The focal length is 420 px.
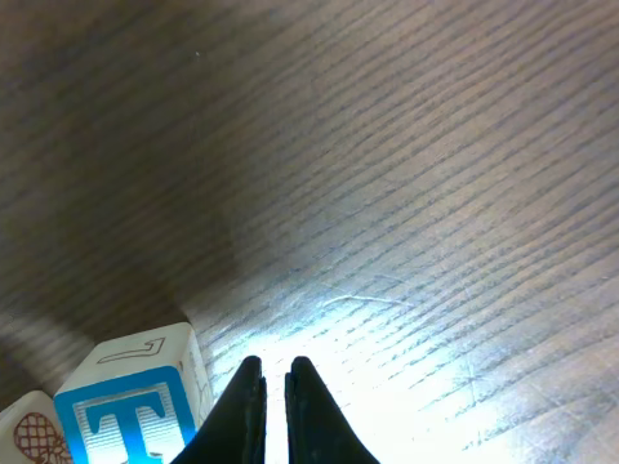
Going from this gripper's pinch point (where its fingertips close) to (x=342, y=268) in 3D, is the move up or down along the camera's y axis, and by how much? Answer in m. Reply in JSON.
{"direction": "up", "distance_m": 0.023}

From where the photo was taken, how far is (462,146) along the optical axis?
0.421ft

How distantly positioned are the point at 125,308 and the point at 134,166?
0.041 m

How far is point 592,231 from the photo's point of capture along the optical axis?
0.139 meters

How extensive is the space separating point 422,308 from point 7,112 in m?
0.132

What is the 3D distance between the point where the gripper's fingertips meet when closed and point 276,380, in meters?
0.036

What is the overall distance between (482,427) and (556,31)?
12.5 cm

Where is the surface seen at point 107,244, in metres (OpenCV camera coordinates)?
(-0.058, 0.004, 0.115)

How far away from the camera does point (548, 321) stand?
0.464ft

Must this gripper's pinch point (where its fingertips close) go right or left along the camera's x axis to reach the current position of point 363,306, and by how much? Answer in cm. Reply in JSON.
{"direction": "right", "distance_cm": 2.6}

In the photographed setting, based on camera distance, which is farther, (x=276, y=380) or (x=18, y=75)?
(x=276, y=380)

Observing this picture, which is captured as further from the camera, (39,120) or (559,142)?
(559,142)

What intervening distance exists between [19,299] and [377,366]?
10.8cm

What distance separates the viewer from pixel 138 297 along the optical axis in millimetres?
118

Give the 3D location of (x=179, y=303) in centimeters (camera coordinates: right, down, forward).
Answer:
(-3.8, 2.1, 12.0)

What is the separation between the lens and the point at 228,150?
0.117m

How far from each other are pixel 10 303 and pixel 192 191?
6.1 centimetres

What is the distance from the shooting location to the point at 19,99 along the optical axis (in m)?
0.105

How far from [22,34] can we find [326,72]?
8.2cm

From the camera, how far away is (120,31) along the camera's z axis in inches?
4.24

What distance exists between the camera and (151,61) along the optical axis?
0.361ft

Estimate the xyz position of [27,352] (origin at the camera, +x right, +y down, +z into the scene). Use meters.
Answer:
(-0.082, 0.035, 0.115)

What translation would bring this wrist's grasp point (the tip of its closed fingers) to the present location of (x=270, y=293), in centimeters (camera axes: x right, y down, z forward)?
(-0.2, -1.6, 3.0)

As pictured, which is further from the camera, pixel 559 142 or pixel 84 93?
pixel 559 142

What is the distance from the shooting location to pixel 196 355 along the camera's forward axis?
116 millimetres
